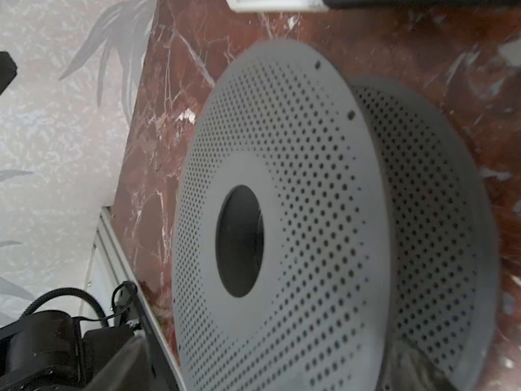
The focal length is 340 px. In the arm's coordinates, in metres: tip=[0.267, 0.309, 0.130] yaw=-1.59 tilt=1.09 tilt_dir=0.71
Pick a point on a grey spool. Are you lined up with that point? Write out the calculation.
Grey spool: pixel (282, 328)
Where the gripper would land if lowered straight down: (332, 336)
Gap right in the image ≈ -0.028 m
Gap up in the image ≈ -0.002 m
Image right, in the arm's axes = (cos(yaw), sin(yaw)) = (cos(-1.59), sin(-1.59)) = (-0.019, -1.000)
Image up, in the arm's axes = (-sin(yaw), cos(yaw)) = (1.000, -0.019)
Move = gap right × image right + gap up × image up = -0.028 × (-0.019, -1.000) + (-0.002) × (1.000, -0.019) = (-0.001, 0.028) m
Target = tip + move = (0.267, 0.309) + (-0.001, 0.028) = (0.266, 0.337) m
Distance to move = √((-0.001)² + 0.028²) = 0.028 m
Lined up (within 0.02 m)? 0.028 ≥ 0.02, so no
